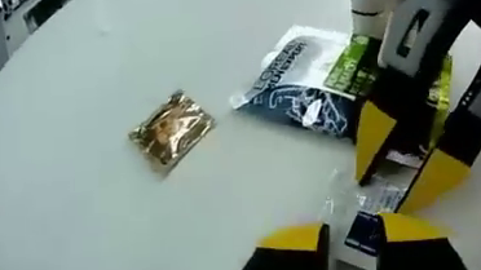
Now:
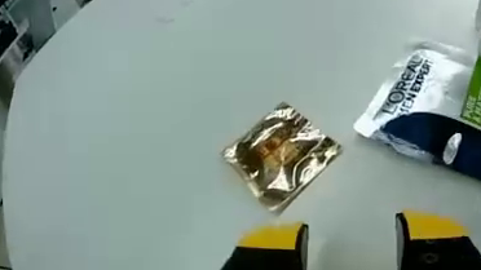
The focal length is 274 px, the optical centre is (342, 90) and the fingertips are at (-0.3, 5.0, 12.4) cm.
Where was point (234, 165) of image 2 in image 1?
[137, 144]
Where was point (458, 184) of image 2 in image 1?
[317, 143]
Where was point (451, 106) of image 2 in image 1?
[317, 77]
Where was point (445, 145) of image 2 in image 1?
[305, 110]
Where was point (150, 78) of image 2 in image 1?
[86, 84]
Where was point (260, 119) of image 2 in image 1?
[160, 105]
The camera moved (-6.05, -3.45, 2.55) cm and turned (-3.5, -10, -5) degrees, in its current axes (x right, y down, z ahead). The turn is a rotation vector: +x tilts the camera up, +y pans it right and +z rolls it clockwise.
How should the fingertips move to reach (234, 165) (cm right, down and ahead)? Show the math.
Match in image 1: (137, 144)
Lens distortion: significant, but it mostly cancels in the depth
With the camera's turn undone = (137, 144) rotated by (3.5, 10, 5) degrees = (202, 108)
Parallax in y = 108 − 165 = -57 px
Pixels from centre = 108 − 90 = 18 px
Depth = (focal length × move down − pixels from centre × move ahead) / parallax = (274 × (-3.45) − 18 × 2.55) / (-57) = (-945.3 − 45.9) / (-57) = -991.2 / (-57) = 17.4 cm
Right of the camera ≈ -7.5 cm
Down from the camera ≈ 5.2 cm
Offset = (right, down, depth) − fingertips = (-7.5, 5.2, 17.4) − (-0.3, 5.0, 12.4) = (-7.2, 0.2, 5.0) cm
Is that point where the fingertips would close? no
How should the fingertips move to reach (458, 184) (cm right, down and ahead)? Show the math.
Match in image 1: (317, 143)
Lens distortion: too large to triangulate
Estimated depth ≈ 15.2 cm
Right of the camera ≈ 7.2 cm
Down from the camera ≈ 5.8 cm
Offset = (right, down, depth) − fingertips = (7.2, 5.8, 15.2) − (-0.3, 5.0, 12.4) = (7.5, 0.8, 2.8) cm
Is that point where the fingertips would close? no
